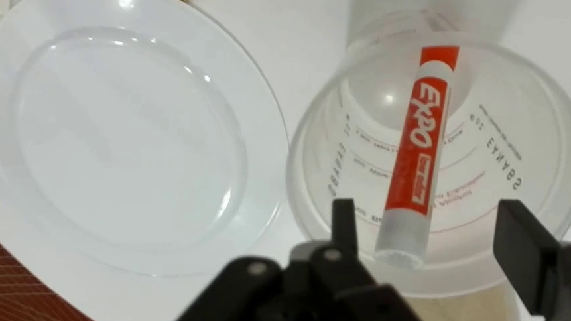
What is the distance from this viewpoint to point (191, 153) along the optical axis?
0.940 feet

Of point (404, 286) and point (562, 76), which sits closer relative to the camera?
point (404, 286)

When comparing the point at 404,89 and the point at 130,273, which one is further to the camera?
the point at 130,273

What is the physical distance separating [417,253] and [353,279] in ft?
0.193

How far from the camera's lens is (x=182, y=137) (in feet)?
0.931

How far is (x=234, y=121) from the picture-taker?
273 mm

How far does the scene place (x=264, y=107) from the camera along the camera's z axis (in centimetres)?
26.7

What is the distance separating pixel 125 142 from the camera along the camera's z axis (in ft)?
0.960

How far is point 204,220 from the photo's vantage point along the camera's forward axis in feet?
1.003

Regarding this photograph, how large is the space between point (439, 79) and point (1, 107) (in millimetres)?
248

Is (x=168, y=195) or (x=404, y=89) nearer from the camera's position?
(x=404, y=89)

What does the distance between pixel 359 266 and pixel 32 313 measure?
81.0cm

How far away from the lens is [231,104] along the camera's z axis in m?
0.270

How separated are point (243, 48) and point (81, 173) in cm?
13.0

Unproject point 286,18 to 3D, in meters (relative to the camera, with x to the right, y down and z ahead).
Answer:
(0.001, -0.071, 0.246)

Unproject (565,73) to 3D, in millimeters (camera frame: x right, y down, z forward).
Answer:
(138, -43, 230)

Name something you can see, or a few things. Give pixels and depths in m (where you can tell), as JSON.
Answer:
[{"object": "marker", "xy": [420, 139], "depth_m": 0.183}, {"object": "clear cup", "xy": [534, 139]}]

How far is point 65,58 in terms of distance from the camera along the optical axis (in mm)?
278
